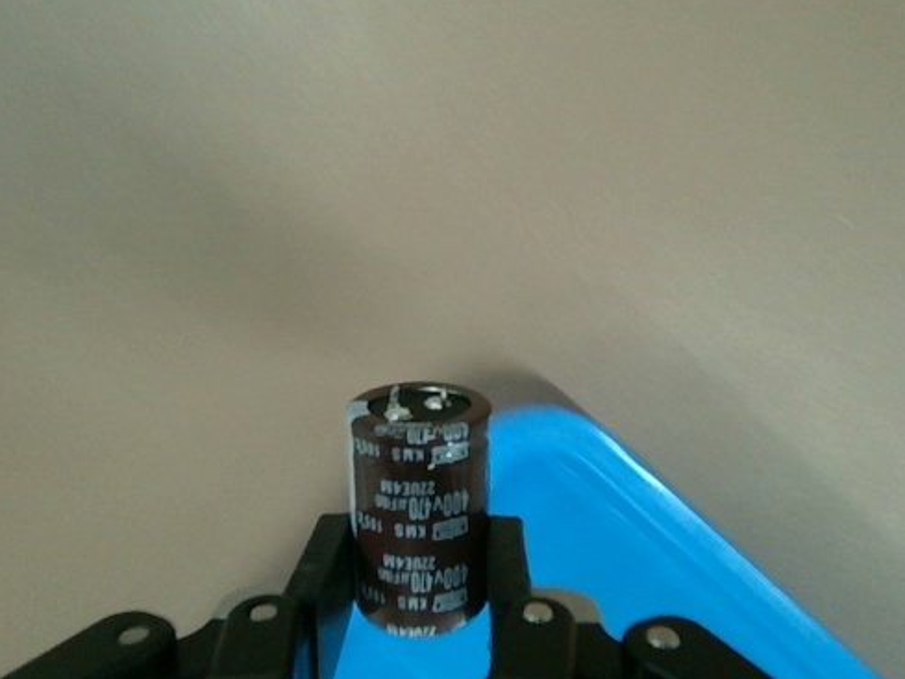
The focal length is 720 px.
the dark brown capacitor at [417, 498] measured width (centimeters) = 3
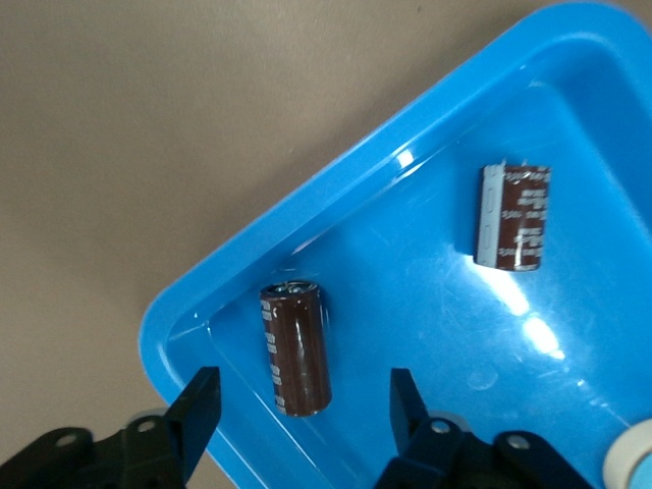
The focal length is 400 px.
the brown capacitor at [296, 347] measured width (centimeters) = 3
